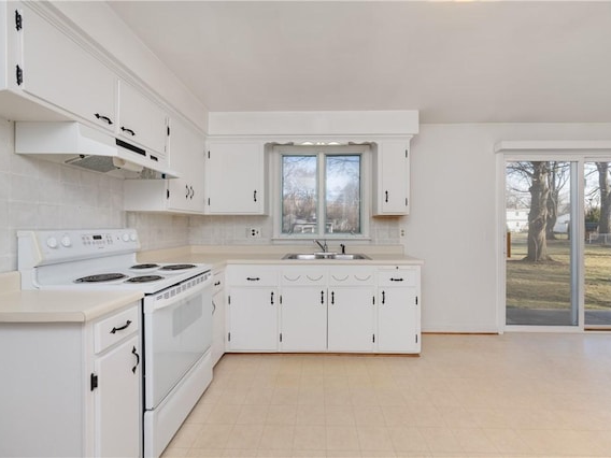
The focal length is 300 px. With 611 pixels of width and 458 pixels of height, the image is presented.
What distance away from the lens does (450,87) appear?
250cm

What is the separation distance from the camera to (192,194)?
113 inches

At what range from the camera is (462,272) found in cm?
340

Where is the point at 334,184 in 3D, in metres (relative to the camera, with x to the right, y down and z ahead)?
(0.34, -0.52, 3.52)

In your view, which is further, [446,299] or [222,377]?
[446,299]

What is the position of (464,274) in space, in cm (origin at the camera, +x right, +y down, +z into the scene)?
(183, 53, 340)

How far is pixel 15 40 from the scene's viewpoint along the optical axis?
1213 millimetres

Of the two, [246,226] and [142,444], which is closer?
[142,444]

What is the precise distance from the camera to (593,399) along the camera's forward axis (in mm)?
2073

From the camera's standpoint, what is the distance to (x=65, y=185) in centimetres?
181

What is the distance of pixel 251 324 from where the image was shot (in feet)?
9.28

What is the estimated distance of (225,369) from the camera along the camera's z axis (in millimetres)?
2582

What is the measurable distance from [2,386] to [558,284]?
4.64m

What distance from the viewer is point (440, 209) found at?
11.3 ft

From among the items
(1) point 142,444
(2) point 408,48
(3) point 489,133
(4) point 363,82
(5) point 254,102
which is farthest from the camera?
(3) point 489,133

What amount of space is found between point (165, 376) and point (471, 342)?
2.93 meters

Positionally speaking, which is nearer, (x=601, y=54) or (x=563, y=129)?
(x=601, y=54)

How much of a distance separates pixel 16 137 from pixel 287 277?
2.01 m

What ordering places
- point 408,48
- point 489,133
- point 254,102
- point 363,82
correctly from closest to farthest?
point 408,48 → point 363,82 → point 254,102 → point 489,133

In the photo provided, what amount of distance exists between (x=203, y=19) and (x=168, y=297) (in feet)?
5.22

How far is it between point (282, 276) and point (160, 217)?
4.21 ft

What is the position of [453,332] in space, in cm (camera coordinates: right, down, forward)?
(169, 118, 337)

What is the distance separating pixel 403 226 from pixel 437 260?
21.9 inches
